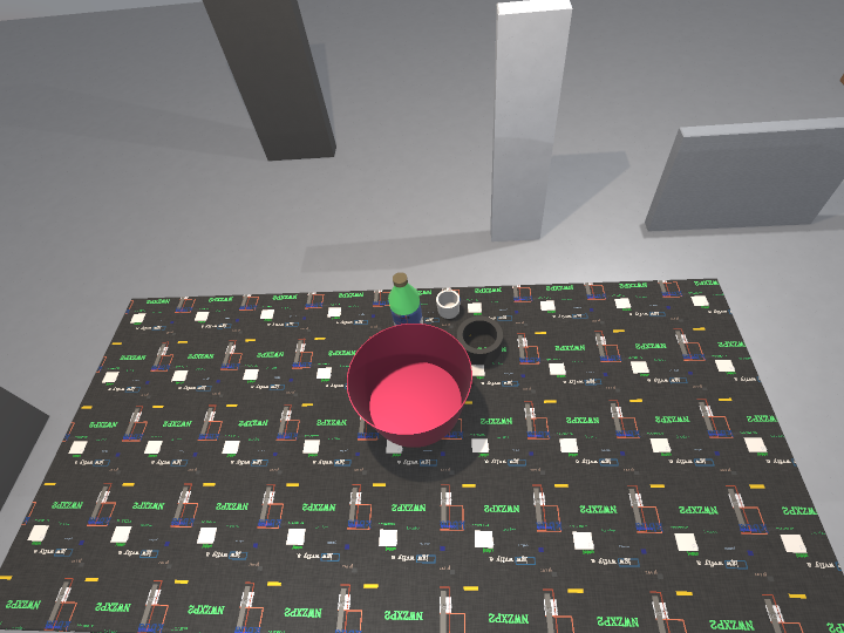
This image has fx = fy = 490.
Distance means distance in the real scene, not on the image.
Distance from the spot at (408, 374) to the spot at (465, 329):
16.4 cm
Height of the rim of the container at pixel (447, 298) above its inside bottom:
4.0 cm
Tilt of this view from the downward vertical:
37 deg
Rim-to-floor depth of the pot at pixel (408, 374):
11.6 cm
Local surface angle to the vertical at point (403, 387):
90 deg
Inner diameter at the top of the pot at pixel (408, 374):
24.1 cm
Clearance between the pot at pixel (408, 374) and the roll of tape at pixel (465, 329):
4.2 cm
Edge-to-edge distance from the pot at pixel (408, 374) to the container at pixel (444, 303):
12.1 cm
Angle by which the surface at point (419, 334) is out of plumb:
11 deg
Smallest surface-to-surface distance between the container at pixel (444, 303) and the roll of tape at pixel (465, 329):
4.9 cm
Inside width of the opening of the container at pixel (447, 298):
4.6 cm
